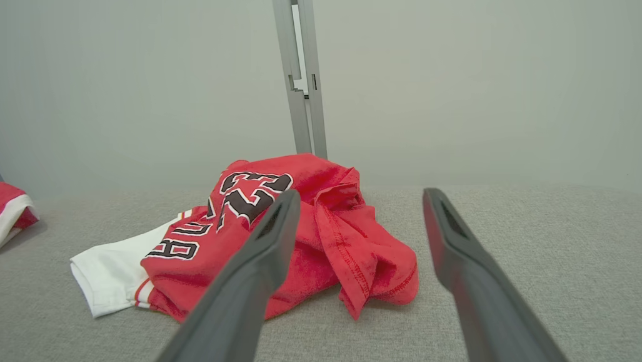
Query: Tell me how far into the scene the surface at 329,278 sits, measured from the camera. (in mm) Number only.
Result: 266
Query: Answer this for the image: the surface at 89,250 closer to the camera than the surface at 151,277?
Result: No.
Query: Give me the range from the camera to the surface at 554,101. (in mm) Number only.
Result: 606
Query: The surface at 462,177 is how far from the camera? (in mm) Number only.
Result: 719
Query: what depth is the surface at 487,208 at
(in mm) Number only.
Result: 377
